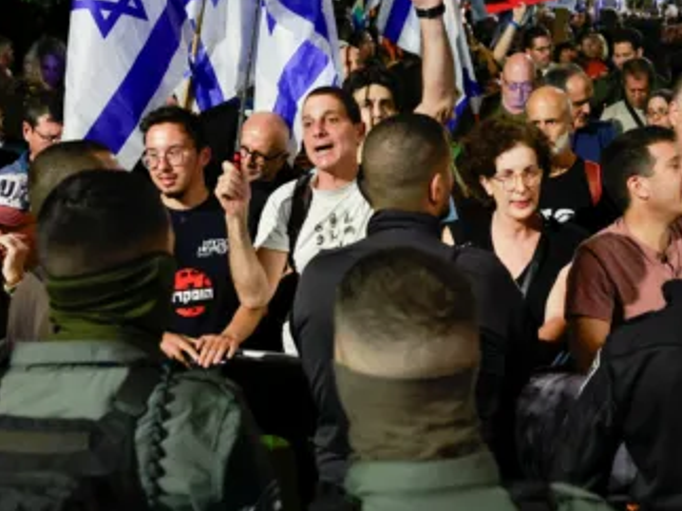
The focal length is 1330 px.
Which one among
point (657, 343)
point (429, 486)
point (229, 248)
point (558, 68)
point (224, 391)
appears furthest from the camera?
point (558, 68)

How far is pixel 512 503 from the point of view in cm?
226

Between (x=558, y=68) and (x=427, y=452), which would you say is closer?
(x=427, y=452)

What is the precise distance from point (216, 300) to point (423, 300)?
3.22 m

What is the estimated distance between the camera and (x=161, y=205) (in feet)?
10.3

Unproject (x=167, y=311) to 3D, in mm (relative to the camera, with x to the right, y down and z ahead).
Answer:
(-390, 126, 3051)

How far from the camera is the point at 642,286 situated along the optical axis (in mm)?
4402

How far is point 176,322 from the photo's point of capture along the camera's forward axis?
5.40 metres

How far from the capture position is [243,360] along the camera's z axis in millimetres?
5088

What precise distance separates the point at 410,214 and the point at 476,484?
1.79m

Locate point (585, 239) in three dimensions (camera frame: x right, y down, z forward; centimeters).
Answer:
(92, -6, 500)

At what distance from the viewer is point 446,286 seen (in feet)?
7.74

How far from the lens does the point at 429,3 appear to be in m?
6.75

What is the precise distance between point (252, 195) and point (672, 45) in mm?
13471

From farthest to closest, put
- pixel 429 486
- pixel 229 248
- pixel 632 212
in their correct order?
pixel 229 248 → pixel 632 212 → pixel 429 486

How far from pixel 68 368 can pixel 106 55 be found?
402cm

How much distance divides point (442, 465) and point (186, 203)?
3634 millimetres

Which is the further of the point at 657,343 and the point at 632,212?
the point at 632,212

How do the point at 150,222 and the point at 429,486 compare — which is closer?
the point at 429,486

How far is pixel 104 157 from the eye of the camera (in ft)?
15.9

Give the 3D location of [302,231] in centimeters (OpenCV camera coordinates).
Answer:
(-16, -10, 559)

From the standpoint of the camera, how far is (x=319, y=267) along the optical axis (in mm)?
3981

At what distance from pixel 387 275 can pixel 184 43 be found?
16.3 feet
